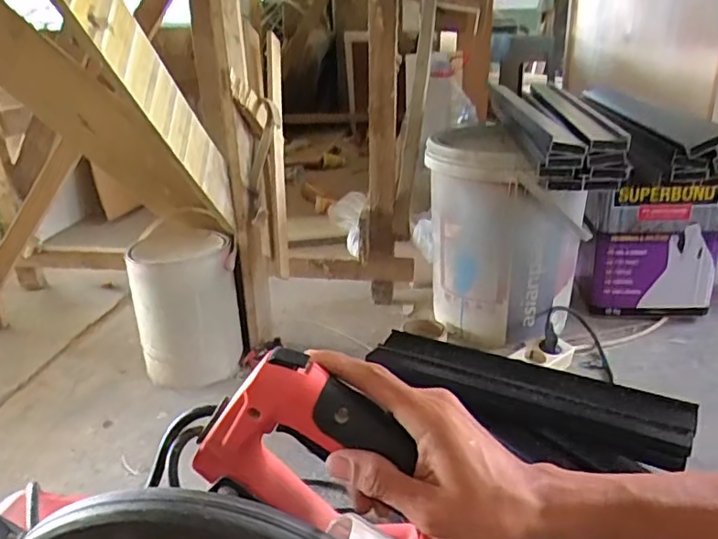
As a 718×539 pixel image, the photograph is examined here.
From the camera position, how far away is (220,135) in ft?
3.12

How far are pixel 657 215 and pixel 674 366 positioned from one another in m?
0.27

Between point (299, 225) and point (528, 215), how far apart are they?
855 mm

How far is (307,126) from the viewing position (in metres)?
2.73

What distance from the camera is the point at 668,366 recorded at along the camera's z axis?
1.02m

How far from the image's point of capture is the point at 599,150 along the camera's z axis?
70.0 centimetres

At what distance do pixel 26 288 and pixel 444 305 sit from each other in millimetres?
989

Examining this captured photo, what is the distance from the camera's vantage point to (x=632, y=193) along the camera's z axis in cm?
101.2

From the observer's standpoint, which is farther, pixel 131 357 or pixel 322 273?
pixel 322 273

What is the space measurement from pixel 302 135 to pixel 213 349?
1809mm

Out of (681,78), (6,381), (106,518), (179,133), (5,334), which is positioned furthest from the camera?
(681,78)

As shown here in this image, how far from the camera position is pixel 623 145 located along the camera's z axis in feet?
2.29

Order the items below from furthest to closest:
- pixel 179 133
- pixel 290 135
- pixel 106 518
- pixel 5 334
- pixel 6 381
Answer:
pixel 290 135 > pixel 5 334 > pixel 6 381 > pixel 179 133 > pixel 106 518

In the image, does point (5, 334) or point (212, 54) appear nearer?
point (212, 54)

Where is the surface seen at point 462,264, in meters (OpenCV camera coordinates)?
(0.178, -0.009, 1.019)

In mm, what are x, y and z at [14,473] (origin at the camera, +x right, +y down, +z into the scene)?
(-475, 281, 811)

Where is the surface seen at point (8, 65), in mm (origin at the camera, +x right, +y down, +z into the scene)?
(-609, -354, 1023)

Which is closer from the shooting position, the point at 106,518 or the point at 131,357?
the point at 106,518

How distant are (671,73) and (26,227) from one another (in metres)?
1.49

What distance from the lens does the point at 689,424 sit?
0.74 metres

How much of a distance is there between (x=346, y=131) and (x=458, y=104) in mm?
1210

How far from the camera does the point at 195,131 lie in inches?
33.43

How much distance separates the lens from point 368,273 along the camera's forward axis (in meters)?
1.22
